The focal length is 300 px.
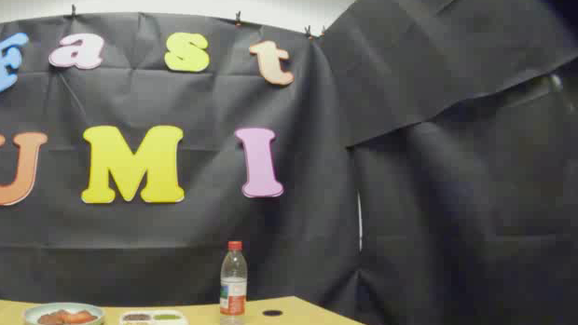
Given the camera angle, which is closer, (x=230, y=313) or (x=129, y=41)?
(x=230, y=313)

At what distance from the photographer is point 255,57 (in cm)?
131.4

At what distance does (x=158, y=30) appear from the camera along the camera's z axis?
1143 millimetres

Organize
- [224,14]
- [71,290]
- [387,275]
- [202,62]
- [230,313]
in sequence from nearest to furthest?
[230,313], [71,290], [387,275], [202,62], [224,14]

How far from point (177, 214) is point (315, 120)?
0.744 meters

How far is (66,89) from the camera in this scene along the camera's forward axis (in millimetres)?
878

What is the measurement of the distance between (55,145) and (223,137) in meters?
0.627

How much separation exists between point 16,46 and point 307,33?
1.416 m

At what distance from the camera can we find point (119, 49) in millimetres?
1033

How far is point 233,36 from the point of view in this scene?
1312 mm

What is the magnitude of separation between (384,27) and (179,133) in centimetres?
103.3

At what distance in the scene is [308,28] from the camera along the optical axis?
4.964 ft

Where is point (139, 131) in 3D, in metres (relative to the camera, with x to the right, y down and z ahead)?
(-0.524, -0.141, 0.980)

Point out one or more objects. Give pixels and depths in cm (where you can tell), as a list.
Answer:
- water bottle (233, 285)
- small divided dish (153, 320): 55.3 cm

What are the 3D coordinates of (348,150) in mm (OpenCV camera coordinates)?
(270, -68, 1338)

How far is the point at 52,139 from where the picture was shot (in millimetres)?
807

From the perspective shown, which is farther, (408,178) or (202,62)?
(202,62)

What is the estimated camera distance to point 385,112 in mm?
1174
